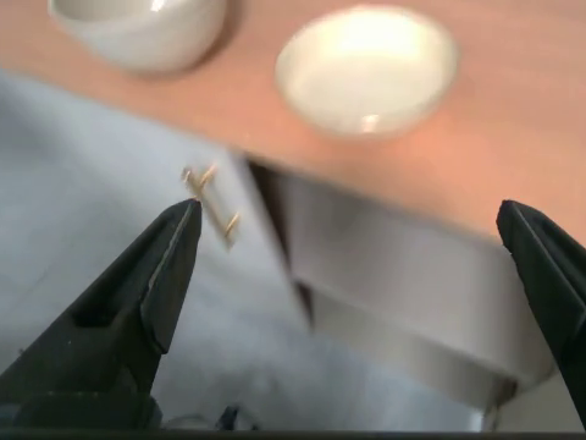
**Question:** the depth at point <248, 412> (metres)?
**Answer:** Depth: 0.931 metres.

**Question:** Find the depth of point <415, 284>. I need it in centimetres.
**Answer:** Estimated at 59.7 centimetres.

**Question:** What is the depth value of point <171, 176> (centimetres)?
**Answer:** Roughly 46.6 centimetres.

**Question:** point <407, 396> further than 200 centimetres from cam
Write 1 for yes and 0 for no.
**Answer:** 0

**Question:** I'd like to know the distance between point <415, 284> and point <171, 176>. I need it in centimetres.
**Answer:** I get 37.8 centimetres.

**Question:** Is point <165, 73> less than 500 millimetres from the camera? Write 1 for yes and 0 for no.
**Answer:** 1

